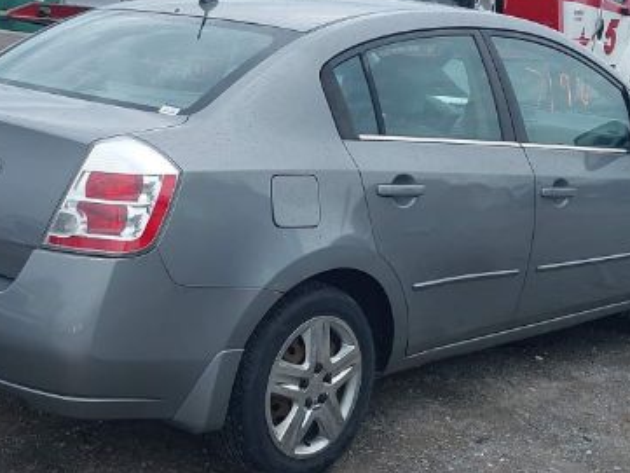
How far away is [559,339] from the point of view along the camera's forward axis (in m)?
6.15

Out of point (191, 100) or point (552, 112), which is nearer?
point (191, 100)

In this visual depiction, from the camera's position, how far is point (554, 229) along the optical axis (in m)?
5.09

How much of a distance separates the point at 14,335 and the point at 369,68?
1679 mm

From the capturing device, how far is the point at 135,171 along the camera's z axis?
361cm

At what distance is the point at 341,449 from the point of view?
4294 millimetres

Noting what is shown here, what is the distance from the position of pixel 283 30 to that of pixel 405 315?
1131 millimetres

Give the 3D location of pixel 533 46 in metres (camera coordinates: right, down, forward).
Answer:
(0.95, -0.83, 5.33)

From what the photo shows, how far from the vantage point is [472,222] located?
466 cm

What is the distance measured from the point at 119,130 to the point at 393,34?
4.43 ft

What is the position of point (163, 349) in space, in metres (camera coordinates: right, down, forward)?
(-0.46, 0.34, 3.68)

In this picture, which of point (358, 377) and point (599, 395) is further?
point (599, 395)

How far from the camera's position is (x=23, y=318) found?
3610 mm

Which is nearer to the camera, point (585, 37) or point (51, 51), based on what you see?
point (51, 51)

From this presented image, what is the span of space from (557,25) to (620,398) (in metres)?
8.63

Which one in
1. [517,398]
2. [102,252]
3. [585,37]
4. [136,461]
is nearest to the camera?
[102,252]

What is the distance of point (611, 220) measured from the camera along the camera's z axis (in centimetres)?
544

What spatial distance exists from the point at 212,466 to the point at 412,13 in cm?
193

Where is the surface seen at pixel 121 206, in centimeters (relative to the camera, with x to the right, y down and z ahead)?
(-58, -9, 359)

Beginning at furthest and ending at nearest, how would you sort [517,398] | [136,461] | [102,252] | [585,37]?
[585,37], [517,398], [136,461], [102,252]

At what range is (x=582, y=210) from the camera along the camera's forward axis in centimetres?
524

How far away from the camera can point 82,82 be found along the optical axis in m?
4.38

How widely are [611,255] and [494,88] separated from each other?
1.02 metres
